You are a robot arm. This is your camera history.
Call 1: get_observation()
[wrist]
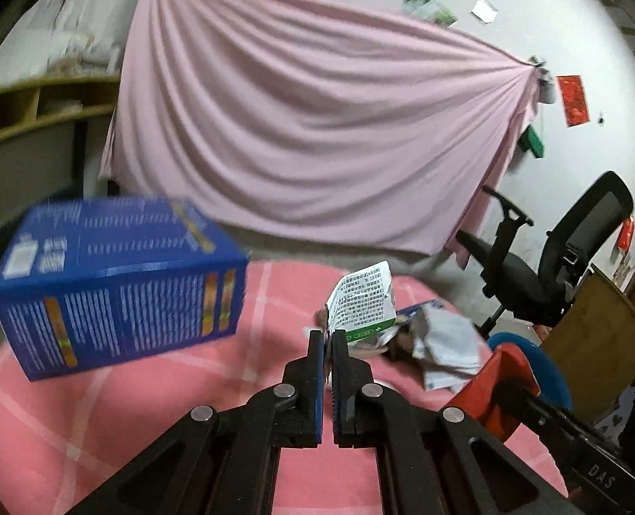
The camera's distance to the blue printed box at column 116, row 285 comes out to thirteen centimetres.
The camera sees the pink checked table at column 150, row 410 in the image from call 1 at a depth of thirteen centimetres.
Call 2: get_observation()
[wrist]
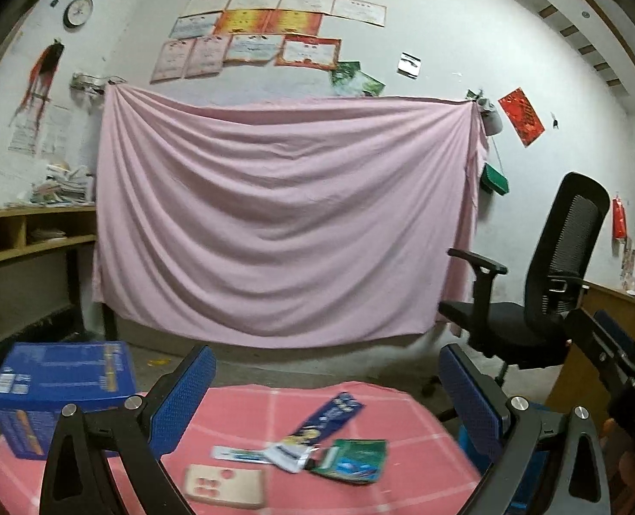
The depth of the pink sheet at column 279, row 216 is ninety-nine centimetres.
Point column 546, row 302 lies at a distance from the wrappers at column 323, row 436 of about sixty-five centimetres.
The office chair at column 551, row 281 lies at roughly forty-nine centimetres from the camera.
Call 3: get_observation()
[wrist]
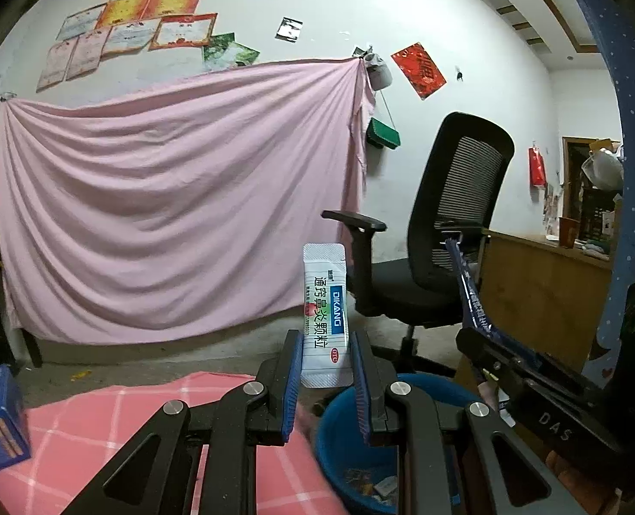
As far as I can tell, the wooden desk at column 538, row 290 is forty-three centimetres from the camera.
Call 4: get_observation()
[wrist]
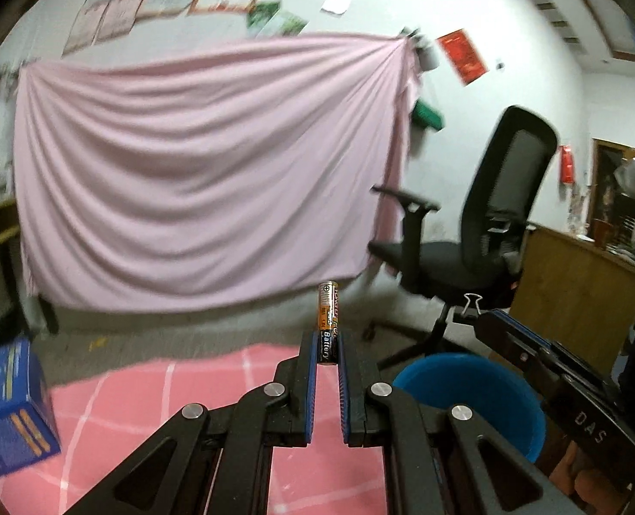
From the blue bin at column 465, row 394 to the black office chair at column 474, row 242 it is thirty-five centimetres.
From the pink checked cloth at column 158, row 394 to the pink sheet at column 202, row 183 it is seventy-eight centimetres.
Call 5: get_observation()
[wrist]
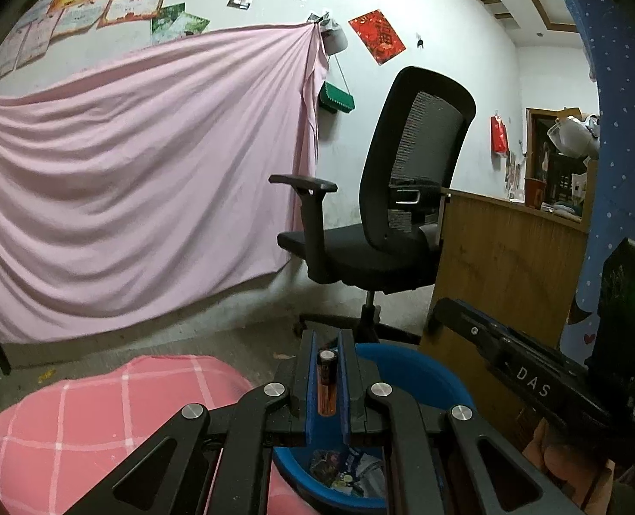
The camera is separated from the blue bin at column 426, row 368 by thirty-four centimetres.
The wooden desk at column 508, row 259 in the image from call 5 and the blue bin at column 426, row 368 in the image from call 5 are thirty-one centimetres apart.
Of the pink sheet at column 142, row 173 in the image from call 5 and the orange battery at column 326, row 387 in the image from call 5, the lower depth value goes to the orange battery.
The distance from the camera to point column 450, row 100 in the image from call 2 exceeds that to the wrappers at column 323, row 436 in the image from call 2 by seventy-six centimetres.
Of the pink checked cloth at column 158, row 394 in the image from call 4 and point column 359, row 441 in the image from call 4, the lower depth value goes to point column 359, row 441 in the image from call 4.
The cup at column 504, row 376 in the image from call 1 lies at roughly fourteen centimetres from the camera.
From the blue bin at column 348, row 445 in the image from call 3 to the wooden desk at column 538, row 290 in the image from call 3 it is fifty-one centimetres.
